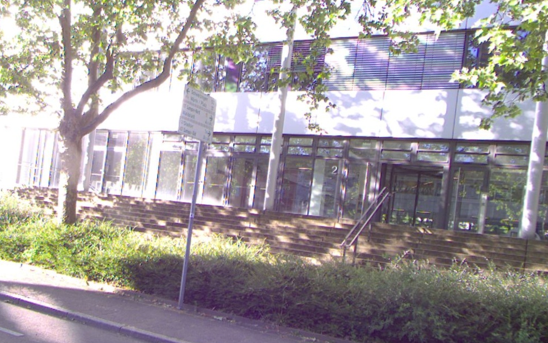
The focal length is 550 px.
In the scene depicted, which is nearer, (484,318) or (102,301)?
(484,318)

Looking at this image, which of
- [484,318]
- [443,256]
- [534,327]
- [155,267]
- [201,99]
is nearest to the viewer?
[534,327]

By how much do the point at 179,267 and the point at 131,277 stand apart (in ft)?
3.08

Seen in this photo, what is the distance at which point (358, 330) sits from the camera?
812 cm

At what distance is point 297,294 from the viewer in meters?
8.76

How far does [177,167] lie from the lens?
86.7 feet

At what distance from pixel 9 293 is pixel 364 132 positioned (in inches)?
623

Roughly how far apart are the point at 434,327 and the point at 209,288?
3.57 metres

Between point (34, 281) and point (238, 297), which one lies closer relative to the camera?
point (238, 297)

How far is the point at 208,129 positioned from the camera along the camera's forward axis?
30.5 ft

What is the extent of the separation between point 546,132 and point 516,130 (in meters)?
4.04

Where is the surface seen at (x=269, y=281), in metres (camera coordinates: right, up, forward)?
(-0.10, -1.77, 9.16)

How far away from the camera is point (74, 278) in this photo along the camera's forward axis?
10.2 metres

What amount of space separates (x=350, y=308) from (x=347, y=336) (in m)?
0.40

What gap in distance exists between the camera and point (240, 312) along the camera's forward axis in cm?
885

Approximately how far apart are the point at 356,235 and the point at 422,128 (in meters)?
6.38

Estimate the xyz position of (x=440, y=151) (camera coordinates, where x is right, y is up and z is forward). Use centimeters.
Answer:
(647, 69, 2323)

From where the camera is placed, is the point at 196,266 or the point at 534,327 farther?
the point at 196,266

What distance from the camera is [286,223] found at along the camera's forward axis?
17.4 meters

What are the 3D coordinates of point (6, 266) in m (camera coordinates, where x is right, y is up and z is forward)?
(-5.63, -1.90, 10.72)

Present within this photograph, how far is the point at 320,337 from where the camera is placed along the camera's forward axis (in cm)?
818

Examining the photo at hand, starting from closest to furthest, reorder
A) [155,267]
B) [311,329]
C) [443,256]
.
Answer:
[311,329], [155,267], [443,256]

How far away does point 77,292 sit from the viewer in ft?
30.2
